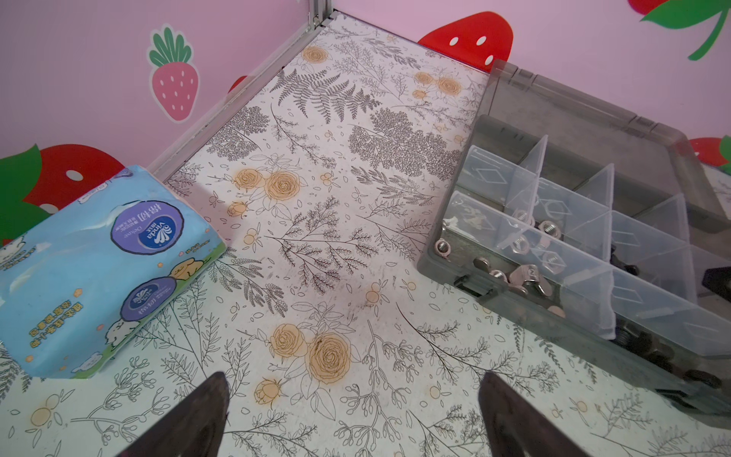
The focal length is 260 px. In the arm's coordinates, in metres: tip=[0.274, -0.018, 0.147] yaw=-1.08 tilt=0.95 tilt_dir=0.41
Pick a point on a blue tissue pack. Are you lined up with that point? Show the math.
Blue tissue pack: pixel (105, 262)
Going straight down, the gripper lands at: (336, 384)
Error right in the image ≈ -0.166 m
Error up in the image ≈ 0.073 m
Image right, in the arm's axes = (cos(yaw), sin(yaw)) = (cos(-1.08), sin(-1.08)) = (0.471, -0.882)
Image up, in the arm's axes = (-sin(yaw), cos(yaw)) = (0.882, 0.471)
Move = error right × image right + error up × image up = -0.166 × (0.471, -0.882) + 0.073 × (0.882, 0.471) = (-0.014, 0.181) m
Goal = tip + move = (0.274, -0.018) + (-0.014, 0.181) = (0.260, 0.163) m
Distance to move = √((-0.014)² + 0.181²) = 0.182 m
Lined up (within 0.02 m)? 0.182 ≥ 0.02, so no
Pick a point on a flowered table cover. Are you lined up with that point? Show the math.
Flowered table cover: pixel (354, 351)
Going straight down, the gripper lands at: (336, 384)
Error right in the image ≈ 0.015 m
Error up in the image ≈ 0.025 m
Image right, in the arm's axes = (cos(yaw), sin(yaw)) = (cos(-1.08), sin(-1.08)) = (0.471, -0.882)
Image up, in the arm's axes = (-sin(yaw), cos(yaw)) = (0.882, 0.471)
Move = error right × image right + error up × image up = 0.015 × (0.471, -0.882) + 0.025 × (0.882, 0.471) = (0.029, -0.001) m
Goal = tip + move = (0.274, -0.018) + (0.029, -0.001) = (0.303, -0.019) m
Distance to move = √(0.029² + (-0.001)²) = 0.029 m
Lined up (within 0.02 m)? 0.029 ≥ 0.02, so no
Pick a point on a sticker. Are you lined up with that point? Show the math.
Sticker: pixel (148, 226)
Going straight down, the gripper lands at: (336, 384)
Error right in the image ≈ -0.149 m
Error up in the image ≈ 0.103 m
Image right, in the arm's axes = (cos(yaw), sin(yaw)) = (cos(-1.08), sin(-1.08)) = (0.471, -0.882)
Image up, in the arm's axes = (-sin(yaw), cos(yaw)) = (0.882, 0.471)
Move = error right × image right + error up × image up = -0.149 × (0.471, -0.882) + 0.103 × (0.882, 0.471) = (0.021, 0.180) m
Goal = tip + move = (0.274, -0.018) + (0.021, 0.180) = (0.295, 0.162) m
Distance to move = √(0.021² + 0.180²) = 0.181 m
Lined up (within 0.02 m)? 0.181 ≥ 0.02, so no
